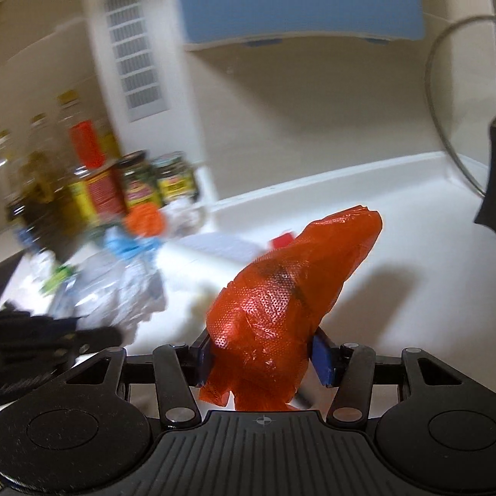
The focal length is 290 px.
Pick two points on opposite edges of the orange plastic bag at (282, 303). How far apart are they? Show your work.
True size ~ 4.5 cm
Edges: (234, 278), (320, 322)
Apparent size = sqrt((320 - 234)**2 + (322 - 278)**2) = 97 px
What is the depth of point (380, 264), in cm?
31.6
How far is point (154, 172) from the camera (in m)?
0.481
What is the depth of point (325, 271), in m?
0.127
